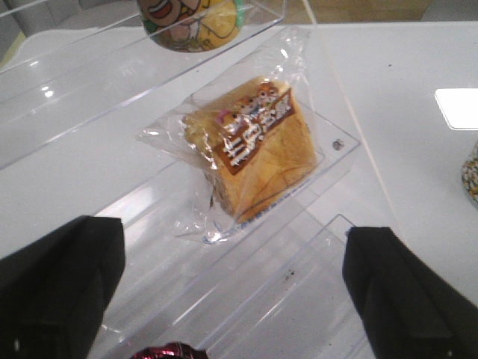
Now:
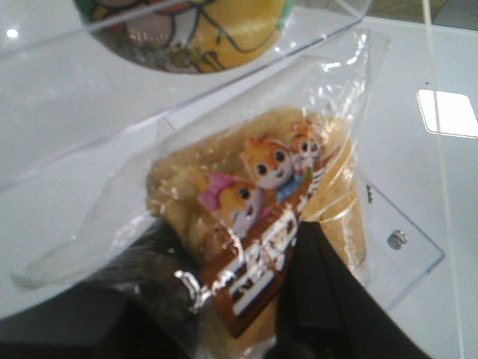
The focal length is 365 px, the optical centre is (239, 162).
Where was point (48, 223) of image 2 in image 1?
[116, 193]
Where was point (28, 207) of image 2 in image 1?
[101, 186]
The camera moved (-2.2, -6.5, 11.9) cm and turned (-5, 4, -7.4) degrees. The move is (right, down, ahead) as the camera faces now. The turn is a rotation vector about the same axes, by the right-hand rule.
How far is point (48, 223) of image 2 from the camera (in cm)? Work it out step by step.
Match in image 1: (116, 193)
Lens distortion: small
Corrected for the turn = (116, 193) rotated by (5, -4, 7.4) degrees = (86, 143)
Disparity in y = 143 − 223 = -80 px
Pixels from centre = 143 − 162 = -19 px
Depth = (focal length × move down − pixels from centre × move ahead) / disparity = (365 × (-6.5) − (-19) × 11.9) / (-80) = (-2372.5 − (-226.1)) / (-80) = -2146.4 / (-80) = 26.8 cm
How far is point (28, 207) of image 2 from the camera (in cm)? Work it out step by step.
Match in image 1: (101, 186)
Lens distortion: small
Corrected for the turn = (101, 186) rotated by (5, -4, 7.4) degrees = (71, 134)
Disparity in y = 134 − 207 = -73 px
Pixels from centre = 134 − 162 = -28 px
Depth = (focal length × move down − pixels from centre × move ahead) / disparity = (365 × (-6.5) − (-28) × 11.9) / (-73) = (-2372.5 − (-333.2)) / (-73) = -2039.3 / (-73) = 27.9 cm
